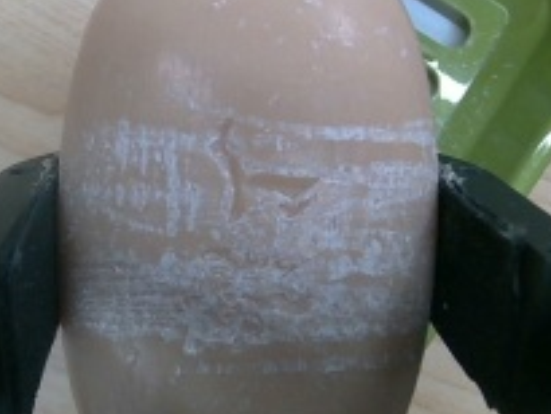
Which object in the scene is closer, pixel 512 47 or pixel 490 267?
pixel 490 267

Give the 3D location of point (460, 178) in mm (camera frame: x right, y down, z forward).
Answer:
(28, -4, 93)

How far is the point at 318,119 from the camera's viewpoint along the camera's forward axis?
7.1cm

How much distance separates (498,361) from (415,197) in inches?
0.92

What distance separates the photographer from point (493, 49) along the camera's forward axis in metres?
0.173

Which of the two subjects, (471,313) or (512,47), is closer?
(471,313)

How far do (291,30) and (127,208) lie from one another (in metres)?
0.030

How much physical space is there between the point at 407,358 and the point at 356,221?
0.078 ft

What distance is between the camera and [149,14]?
2.77 inches

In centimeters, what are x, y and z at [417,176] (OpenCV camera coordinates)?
(1.9, -0.4, 8.0)

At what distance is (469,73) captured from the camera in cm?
17.4

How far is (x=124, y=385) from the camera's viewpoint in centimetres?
7.8

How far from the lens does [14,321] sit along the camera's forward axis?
0.066 m

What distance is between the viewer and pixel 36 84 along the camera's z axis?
0.161m

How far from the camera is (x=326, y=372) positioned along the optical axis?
8.0cm

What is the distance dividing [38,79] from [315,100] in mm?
119

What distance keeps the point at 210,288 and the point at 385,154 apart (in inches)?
1.10

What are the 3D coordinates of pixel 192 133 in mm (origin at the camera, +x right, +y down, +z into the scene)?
(-10, -9, 70)

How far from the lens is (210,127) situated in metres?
0.070

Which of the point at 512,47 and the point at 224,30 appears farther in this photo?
the point at 512,47
